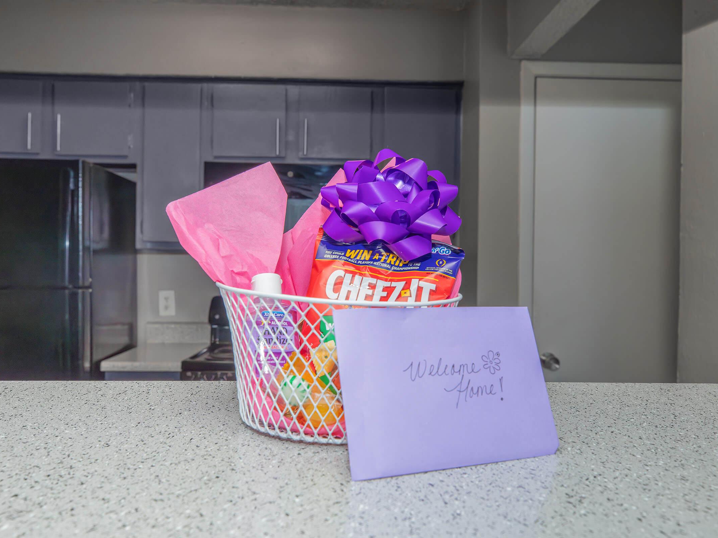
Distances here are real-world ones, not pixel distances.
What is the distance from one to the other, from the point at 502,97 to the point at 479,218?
0.52 metres

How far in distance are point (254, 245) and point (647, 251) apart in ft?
6.96

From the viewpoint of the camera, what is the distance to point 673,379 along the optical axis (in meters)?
2.09

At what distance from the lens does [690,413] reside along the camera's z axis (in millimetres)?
480

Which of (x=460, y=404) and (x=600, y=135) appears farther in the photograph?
(x=600, y=135)

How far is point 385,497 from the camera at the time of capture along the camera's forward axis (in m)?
0.30

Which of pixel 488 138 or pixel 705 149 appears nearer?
pixel 705 149

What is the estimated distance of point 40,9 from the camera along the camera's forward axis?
7.06 feet

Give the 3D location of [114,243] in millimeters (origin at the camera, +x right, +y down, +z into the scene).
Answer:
(-1085, -112, 2107)

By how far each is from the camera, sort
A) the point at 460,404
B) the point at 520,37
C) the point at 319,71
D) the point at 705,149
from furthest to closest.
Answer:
1. the point at 319,71
2. the point at 520,37
3. the point at 705,149
4. the point at 460,404

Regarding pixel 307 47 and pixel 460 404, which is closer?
pixel 460 404

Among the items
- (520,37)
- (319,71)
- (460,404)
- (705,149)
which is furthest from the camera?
(319,71)

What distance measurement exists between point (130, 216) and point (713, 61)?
2223 mm

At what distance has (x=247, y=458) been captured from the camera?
35 cm

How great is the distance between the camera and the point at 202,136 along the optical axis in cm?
221

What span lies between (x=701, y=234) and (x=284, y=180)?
1618mm

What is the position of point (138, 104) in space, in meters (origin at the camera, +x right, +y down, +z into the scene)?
(-1.02, -0.77, 2.20)

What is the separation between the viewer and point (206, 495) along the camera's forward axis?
298 mm

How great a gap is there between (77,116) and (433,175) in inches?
89.9

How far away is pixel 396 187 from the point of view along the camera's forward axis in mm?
399

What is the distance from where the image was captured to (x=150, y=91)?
220 cm

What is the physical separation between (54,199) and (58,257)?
23cm

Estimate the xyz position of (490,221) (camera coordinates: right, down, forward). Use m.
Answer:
(0.57, -0.21, 2.04)
